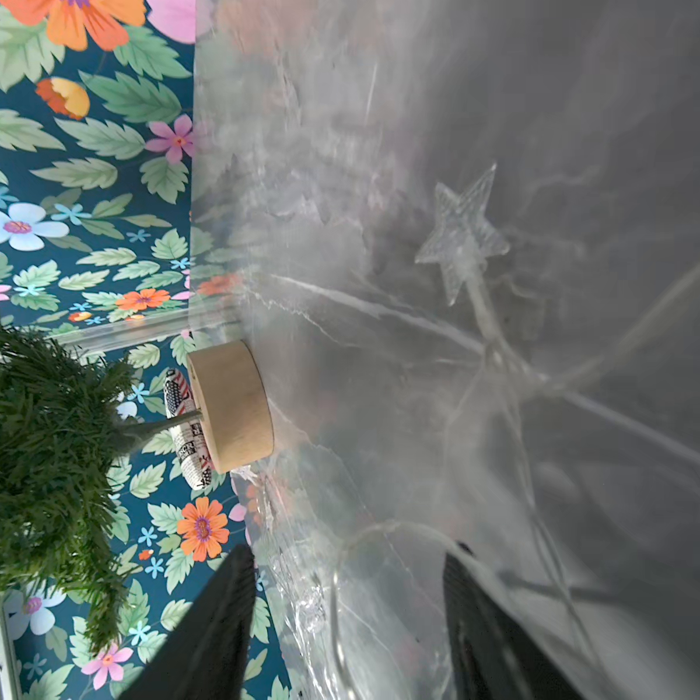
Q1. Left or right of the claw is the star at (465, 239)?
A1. Right.

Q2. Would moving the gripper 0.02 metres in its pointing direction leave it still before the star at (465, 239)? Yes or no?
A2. Yes.

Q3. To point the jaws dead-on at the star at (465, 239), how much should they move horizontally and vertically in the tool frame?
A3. 0.034 metres right / 0.063 metres up.

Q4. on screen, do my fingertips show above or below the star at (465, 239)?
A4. Below.

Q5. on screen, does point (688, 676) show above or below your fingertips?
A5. Below.

